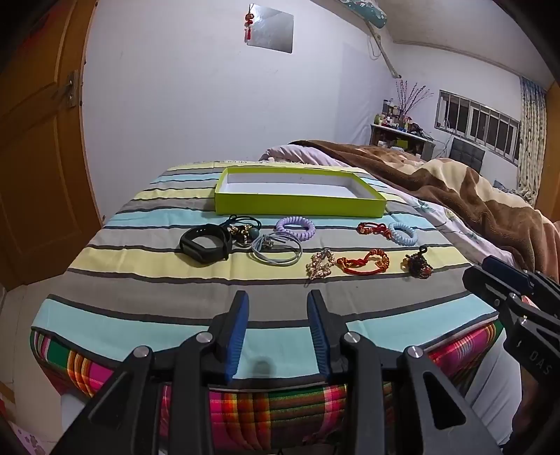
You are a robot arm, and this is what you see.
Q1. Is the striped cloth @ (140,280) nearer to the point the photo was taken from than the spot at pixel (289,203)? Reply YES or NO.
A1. YES

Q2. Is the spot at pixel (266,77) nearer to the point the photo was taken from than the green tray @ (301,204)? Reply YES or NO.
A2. NO

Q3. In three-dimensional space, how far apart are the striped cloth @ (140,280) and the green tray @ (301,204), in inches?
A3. Looks like 9.3 inches.

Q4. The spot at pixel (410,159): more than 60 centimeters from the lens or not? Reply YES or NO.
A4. YES

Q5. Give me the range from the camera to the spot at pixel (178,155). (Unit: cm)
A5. 119.8 centimeters from the camera.

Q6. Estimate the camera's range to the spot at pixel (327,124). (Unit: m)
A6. 1.764 meters from the camera.

